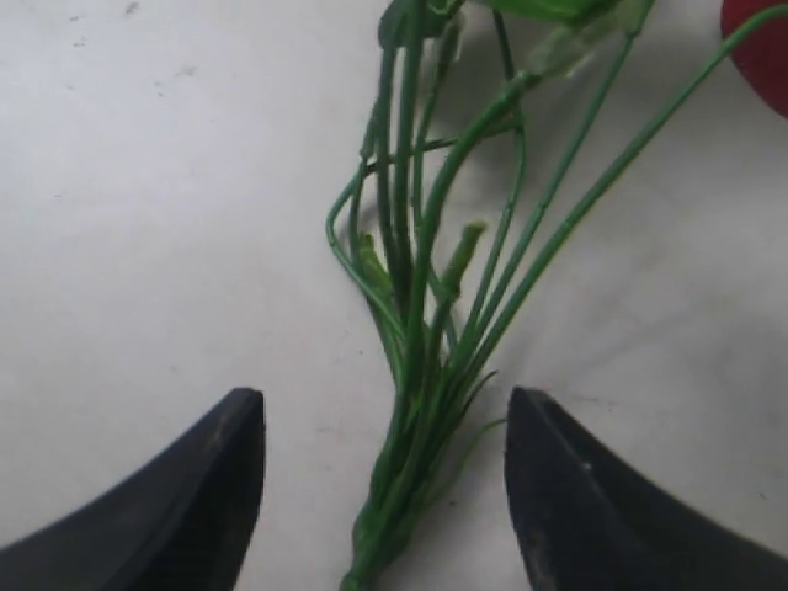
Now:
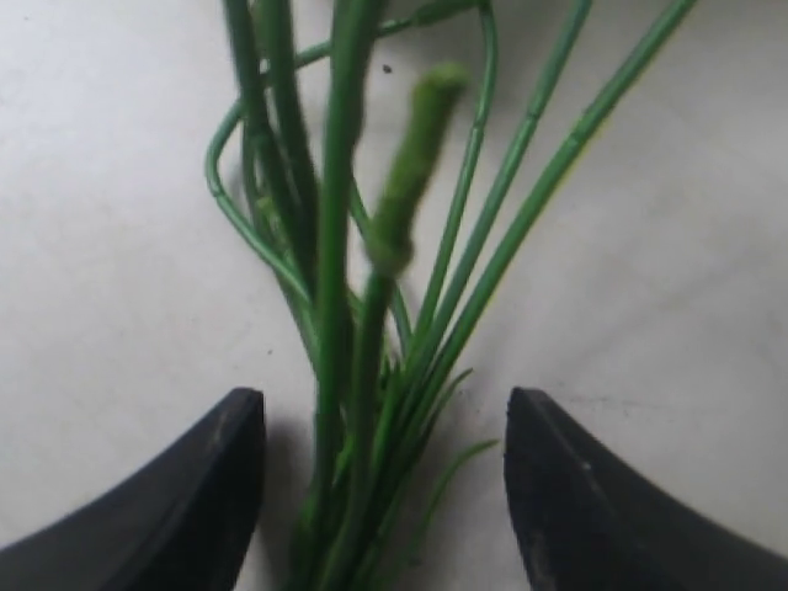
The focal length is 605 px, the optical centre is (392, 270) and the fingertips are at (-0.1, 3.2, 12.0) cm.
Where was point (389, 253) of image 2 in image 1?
[450, 295]
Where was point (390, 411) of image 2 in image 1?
[441, 394]
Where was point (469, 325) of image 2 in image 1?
[494, 341]
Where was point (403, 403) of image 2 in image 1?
[448, 389]
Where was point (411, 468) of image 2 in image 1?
[453, 432]
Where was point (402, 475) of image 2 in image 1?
[446, 435]
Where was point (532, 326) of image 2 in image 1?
[544, 343]
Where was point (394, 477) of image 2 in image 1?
[441, 434]
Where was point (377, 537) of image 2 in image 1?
[428, 472]
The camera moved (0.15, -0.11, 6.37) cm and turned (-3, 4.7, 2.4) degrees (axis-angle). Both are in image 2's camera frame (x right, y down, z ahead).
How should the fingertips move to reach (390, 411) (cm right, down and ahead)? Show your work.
Match in image 1: (441, 394)
Lens distortion: small
With the camera's turn undone = (441, 394) rotated by (3, -4.7, -2.4) degrees = (395, 360)
Parallax in y = 360 - 411 = -51 px
Pixels from centre = 360 - 270 = 90 px
Depth = (focal length · move down - pixels from centre · move ahead) / parallax = (605 · (-0.11) - 90 · 6.37) / (-51) = (-66.55 - 573.3) / (-51) = -639.85 / (-51) = 12.5 cm
Right of the camera = (x - centre x) · depth / focal length = (390 - 392) · 12.5 / 605 = 0.0 cm
Down from the camera = (y - centre y) · depth / focal length = (411 - 270) · 12.5 / 605 = 2.9 cm
From the fingertips = (right, down, depth) - fingertips = (0.0, 2.9, 12.5) - (-0.1, 3.2, 12.0) = (0.1, -0.3, 0.5) cm
Is that point where the fingertips would close? maybe
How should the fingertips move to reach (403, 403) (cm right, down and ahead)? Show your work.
Match in image 1: (448, 389)
Lens distortion: small
With the camera's turn undone = (448, 389) rotated by (3, -4.7, -2.4) degrees = (402, 355)
Parallax in y = 355 - 403 = -48 px
Pixels from centre = 355 - 270 = 85 px
Depth = (focal length · move down - pixels from centre · move ahead) / parallax = (605 · (-0.11) - 85 · 6.37) / (-48) = (-66.55 - 541.45) / (-48) = -608 / (-48) = 12.7 cm
Right of the camera = (x - centre x) · depth / focal length = (403 - 392) · 12.7 / 605 = 0.2 cm
Down from the camera = (y - centre y) · depth / focal length = (403 - 270) · 12.7 / 605 = 2.8 cm
From the fingertips = (right, down, depth) - fingertips = (0.2, 2.8, 12.7) - (-0.1, 3.2, 12.0) = (0.3, -0.4, 0.7) cm
Is that point where the fingertips would close? maybe
